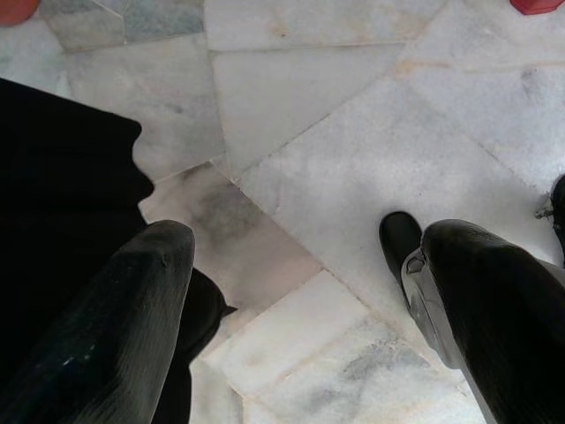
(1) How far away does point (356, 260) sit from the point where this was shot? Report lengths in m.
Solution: 0.631m
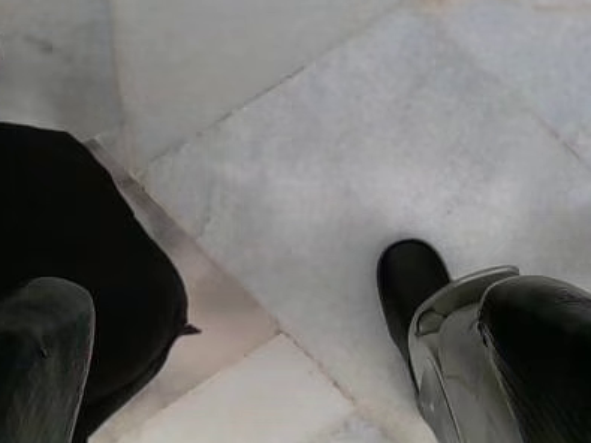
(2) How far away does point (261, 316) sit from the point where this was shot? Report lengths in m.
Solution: 0.639m
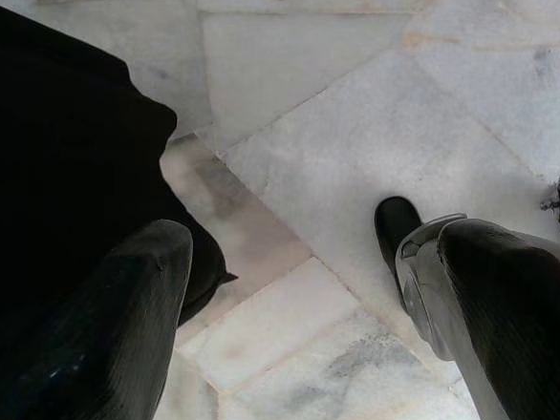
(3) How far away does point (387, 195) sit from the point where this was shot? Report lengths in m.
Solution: 0.615m
